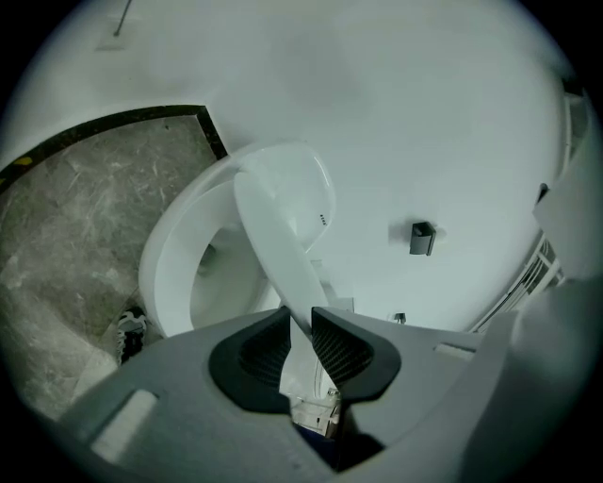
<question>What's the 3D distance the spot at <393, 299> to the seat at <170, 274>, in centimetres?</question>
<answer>Roughly 158.3 centimetres.</answer>
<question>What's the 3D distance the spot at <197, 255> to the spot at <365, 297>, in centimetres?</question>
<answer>Roughly 140.3 centimetres.</answer>
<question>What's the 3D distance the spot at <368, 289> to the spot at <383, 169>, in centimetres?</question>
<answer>Roughly 98.2 centimetres.</answer>
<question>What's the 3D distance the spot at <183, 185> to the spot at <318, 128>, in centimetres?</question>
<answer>Roughly 70.5 centimetres.</answer>
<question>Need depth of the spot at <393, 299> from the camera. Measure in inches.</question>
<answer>Roughly 46.5 inches from the viewpoint.</answer>
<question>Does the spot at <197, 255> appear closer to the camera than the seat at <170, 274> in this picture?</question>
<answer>no</answer>
